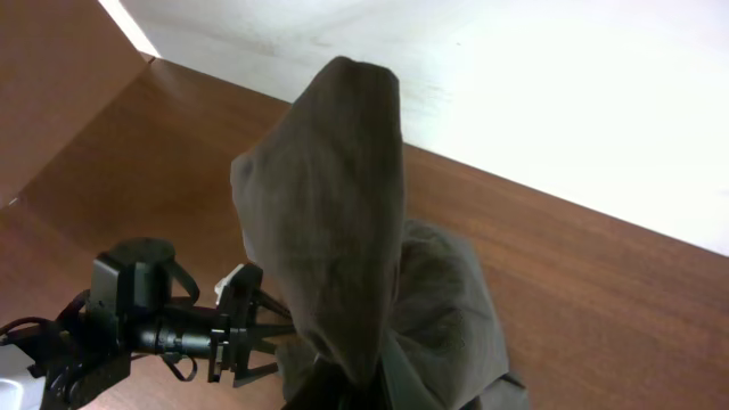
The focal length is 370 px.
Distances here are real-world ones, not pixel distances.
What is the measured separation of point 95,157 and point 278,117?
0.389 meters

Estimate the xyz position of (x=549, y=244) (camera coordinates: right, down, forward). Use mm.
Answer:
(273, 59, 533)

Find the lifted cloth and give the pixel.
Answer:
(341,205)

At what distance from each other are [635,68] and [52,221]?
3.014 feet

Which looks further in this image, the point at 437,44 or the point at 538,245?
the point at 538,245

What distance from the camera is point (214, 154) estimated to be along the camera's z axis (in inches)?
27.79

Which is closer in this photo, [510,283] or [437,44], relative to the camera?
[437,44]

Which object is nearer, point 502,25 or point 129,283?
point 129,283

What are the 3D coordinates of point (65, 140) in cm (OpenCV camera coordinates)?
(-62.3, -13.3, 77.1)

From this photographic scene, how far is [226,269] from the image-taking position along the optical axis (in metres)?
0.588

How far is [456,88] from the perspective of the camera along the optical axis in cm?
49.6

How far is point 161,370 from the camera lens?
0.525 m

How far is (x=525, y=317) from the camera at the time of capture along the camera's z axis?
49.1cm

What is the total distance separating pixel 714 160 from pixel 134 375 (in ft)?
2.544

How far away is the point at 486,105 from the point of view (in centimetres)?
49.3

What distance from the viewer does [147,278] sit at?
0.362m

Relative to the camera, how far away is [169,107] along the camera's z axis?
0.788m

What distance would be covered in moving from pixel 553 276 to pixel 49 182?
0.927 meters
